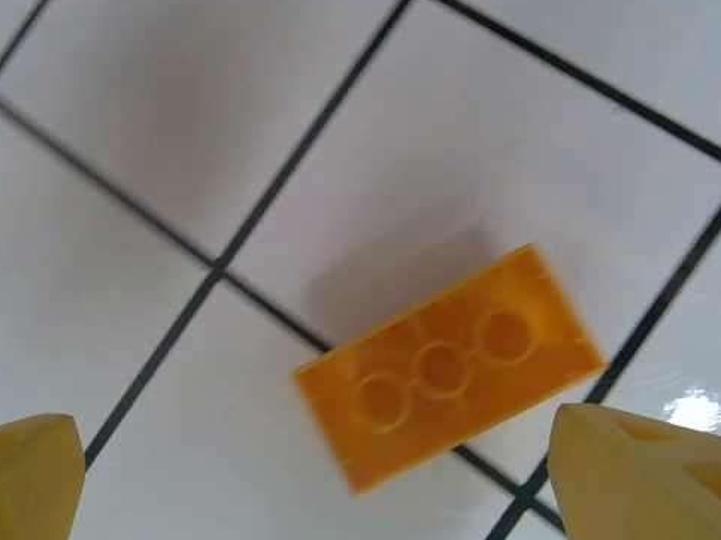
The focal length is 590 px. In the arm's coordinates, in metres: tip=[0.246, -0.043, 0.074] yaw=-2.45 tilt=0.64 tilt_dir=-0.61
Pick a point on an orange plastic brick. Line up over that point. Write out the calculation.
Orange plastic brick: pixel (450, 370)
Going straight down, the gripper lands at: (349, 401)
Error right in the image ≈ 0.023 m
Error up in the image ≈ 0.007 m
Image right, in the arm's axes = (cos(yaw), sin(yaw)) = (cos(-2.45), sin(-2.45)) = (-0.770, -0.638)
Image up, in the arm's axes = (-sin(yaw), cos(yaw)) = (0.638, -0.770)
Move = error right · image right + error up · image up = 0.023 · (-0.770, -0.638) + 0.007 · (0.638, -0.770) = (-0.013, -0.020) m
New position = tip + move = (0.246, -0.043) + (-0.013, -0.020) = (0.233, -0.063) m
Length of the move = √((-0.013)² + (-0.020)²) = 0.024 m
Lined up before moving (within 0.02 m)? 0.024 ≥ 0.02, so no
